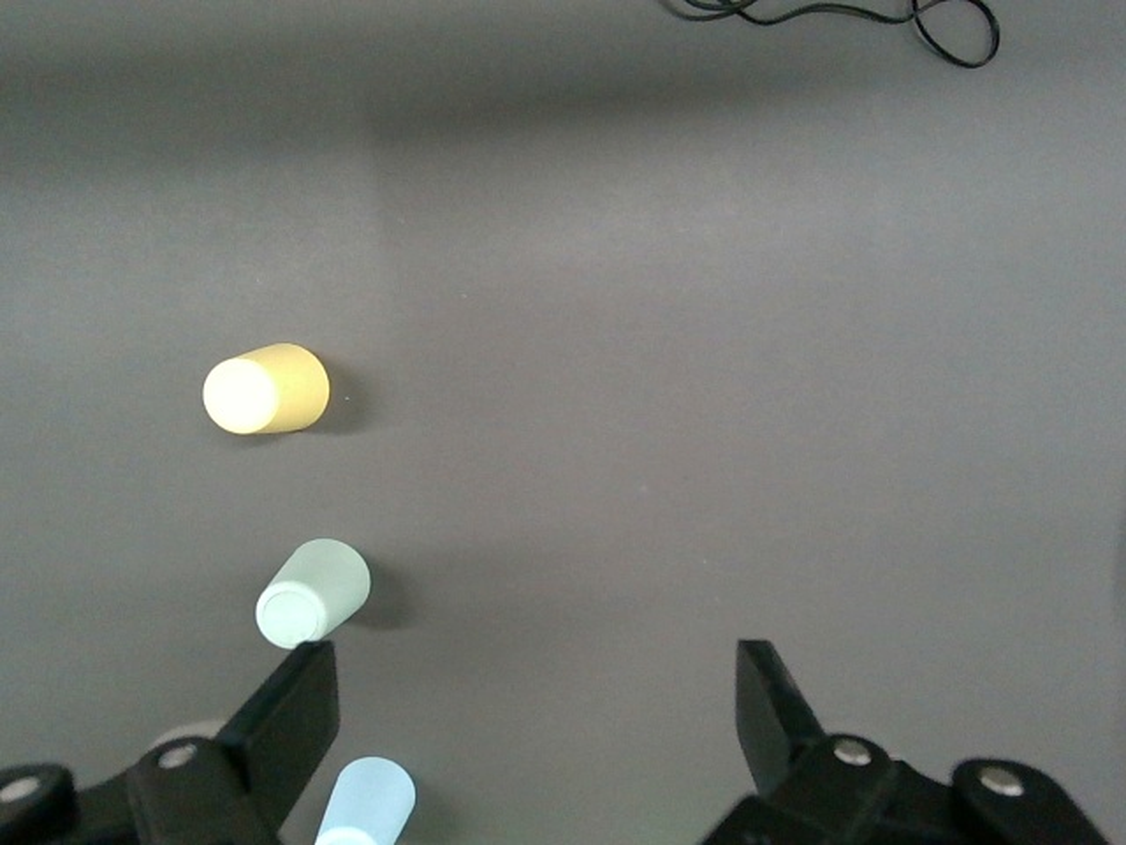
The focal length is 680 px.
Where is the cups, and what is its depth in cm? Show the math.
Location: (312, 594)
Opposite edges: (266, 640), (355, 551)
Apparent span = √((355 − 266)² + (640 − 551)²) = 126 px
Real span ≈ 10.5 cm
Distance = focal length × real span / apparent span = 680 × 10.5 / 126 = 56.7 cm
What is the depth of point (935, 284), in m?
0.578
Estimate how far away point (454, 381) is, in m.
0.589
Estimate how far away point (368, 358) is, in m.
0.586
